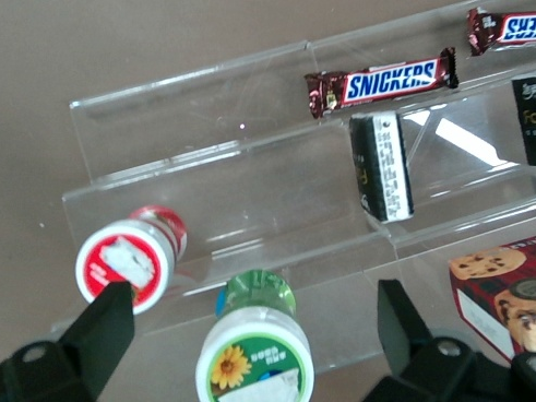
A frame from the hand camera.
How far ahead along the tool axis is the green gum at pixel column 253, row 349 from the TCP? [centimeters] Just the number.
3.1
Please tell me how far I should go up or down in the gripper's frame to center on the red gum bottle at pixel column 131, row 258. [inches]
down 1.1
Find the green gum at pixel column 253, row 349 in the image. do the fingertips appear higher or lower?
Higher
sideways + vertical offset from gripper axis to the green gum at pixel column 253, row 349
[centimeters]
left 0.4, down 4.6
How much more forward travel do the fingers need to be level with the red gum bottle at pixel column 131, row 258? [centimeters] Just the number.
9.0
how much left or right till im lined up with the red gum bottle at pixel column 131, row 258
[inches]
left 3.2
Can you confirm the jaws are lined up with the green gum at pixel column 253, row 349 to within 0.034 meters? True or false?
False
